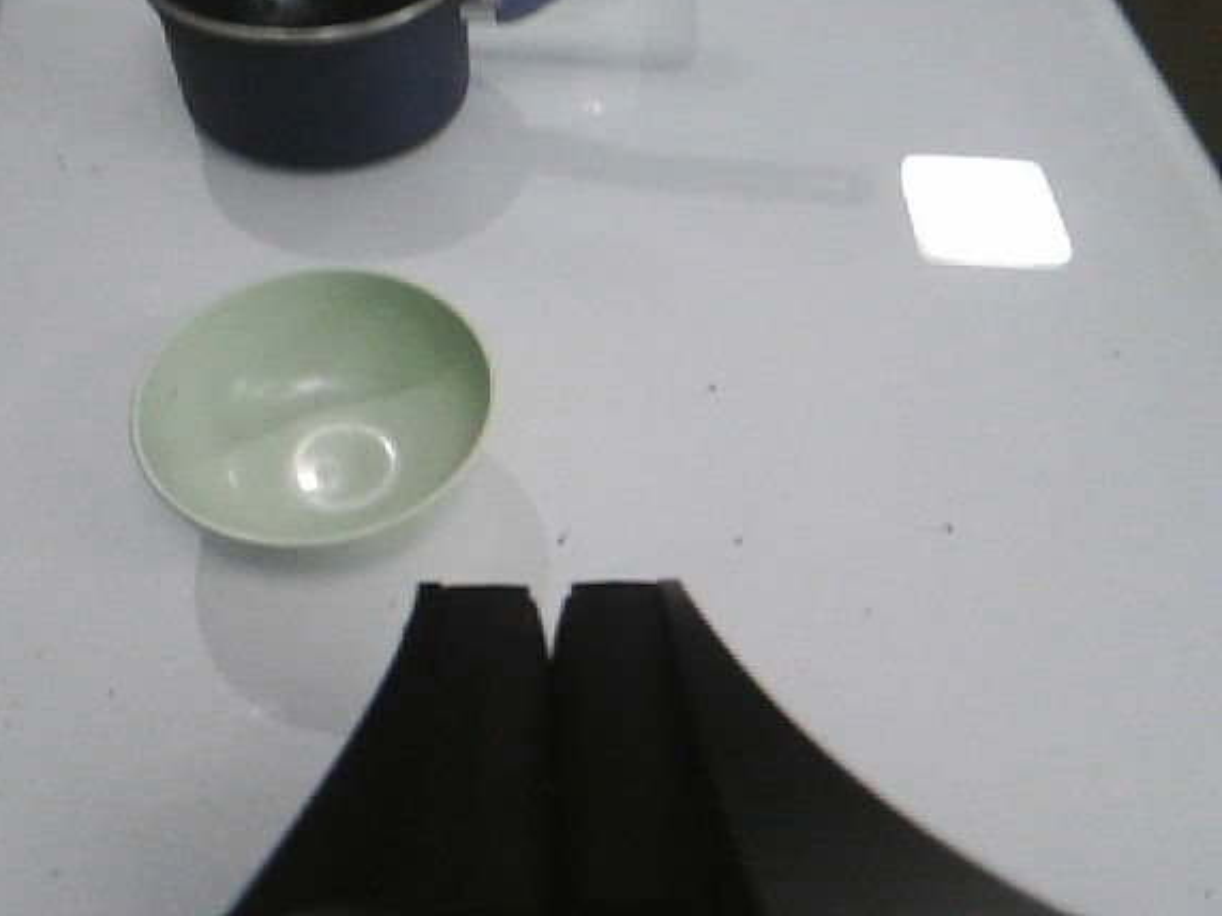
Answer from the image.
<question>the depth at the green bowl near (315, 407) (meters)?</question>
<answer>0.467</answer>
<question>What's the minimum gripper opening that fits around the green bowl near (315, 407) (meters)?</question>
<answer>0.134</answer>
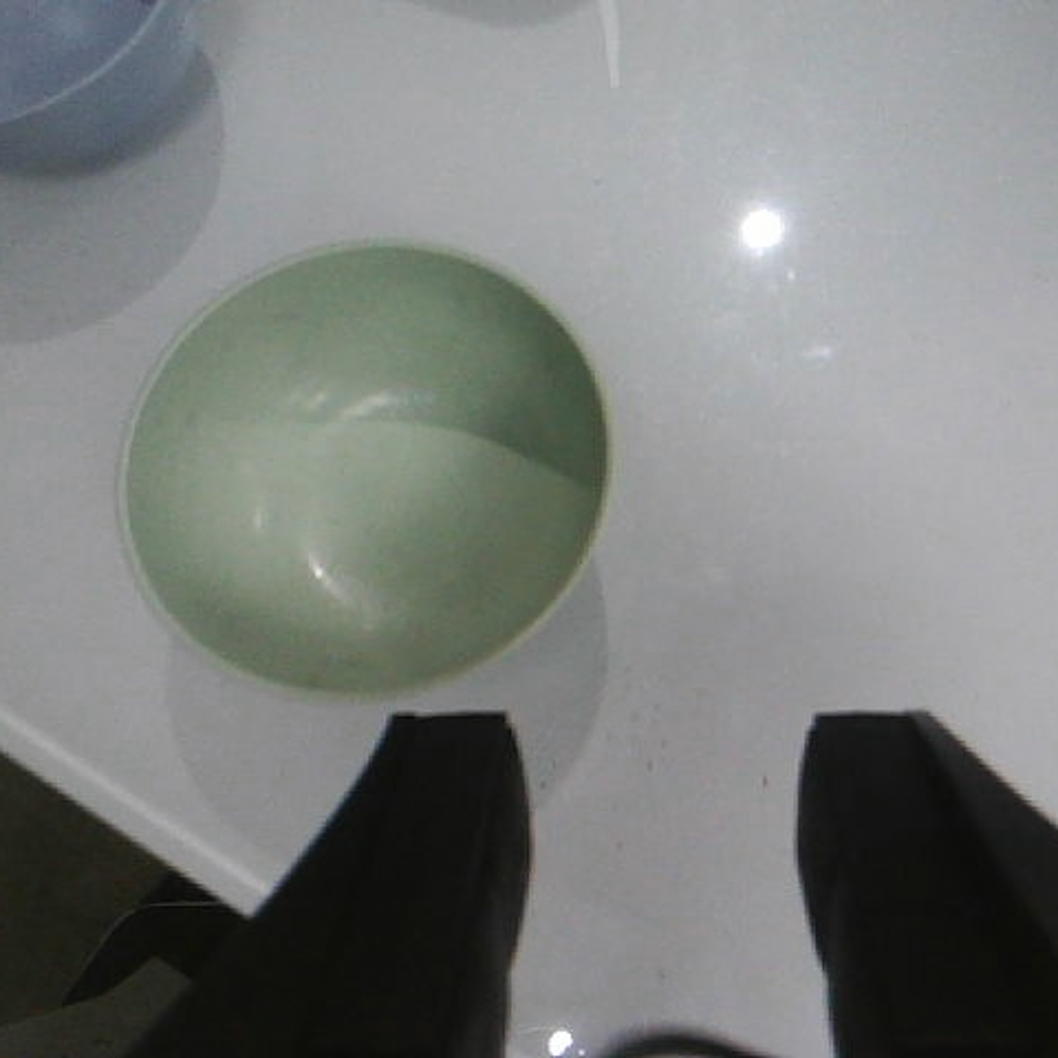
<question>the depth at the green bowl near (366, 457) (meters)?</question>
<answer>0.344</answer>
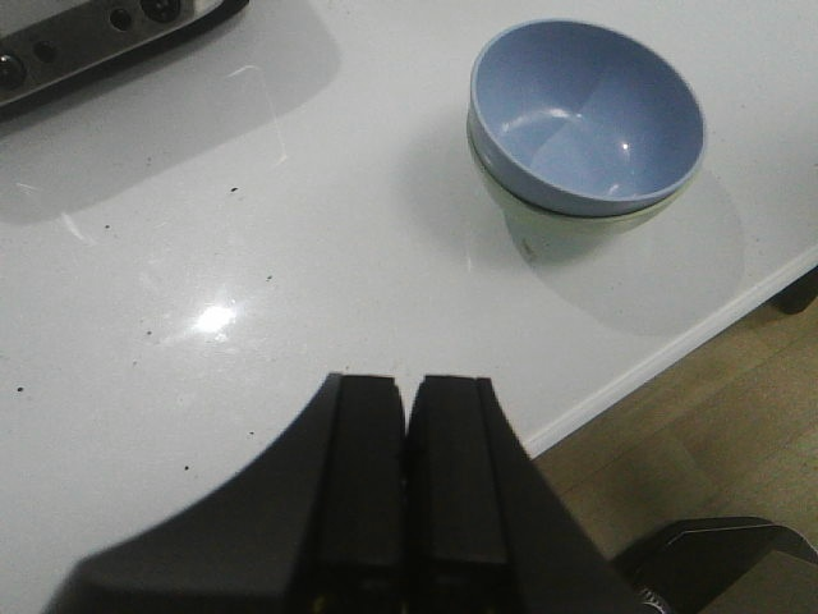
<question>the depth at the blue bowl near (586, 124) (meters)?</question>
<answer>0.403</answer>
